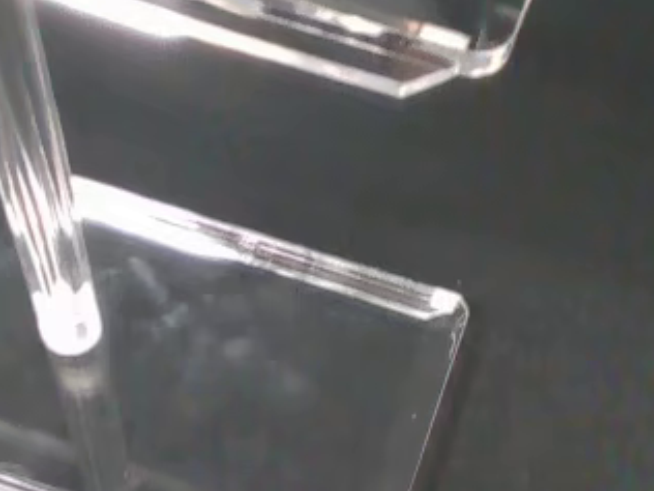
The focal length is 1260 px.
**Give the 3D distance separating the surface at (613, 11) and the surface at (638, 347). Answer in centimeters. Reply in plain English.**
Best guess: 12.9 centimetres.

**Give the 3D distance separating the surface at (299, 260) and the surface at (539, 307). Answer in centimeters. Reply in plain English.**
Best guess: 7.0 centimetres.

**Give the 3D distance separating the surface at (499, 148) and the surface at (510, 201). Answer in centimeters. Reply in plain English.**
Best guess: 2.0 centimetres.

**Looking at this photo, what's the depth of the surface at (299, 260) (centimeters)? Reply in plain English.**
Approximately 36.3 centimetres.

**Camera distance of the surface at (510, 201) (centimeters)? Reply in plain English.**
Depth: 38.1 centimetres.

**I'd like the distance from the camera to the surface at (613, 11). Answer in centimeters. Reply in plain English.**
About 42.7 centimetres.

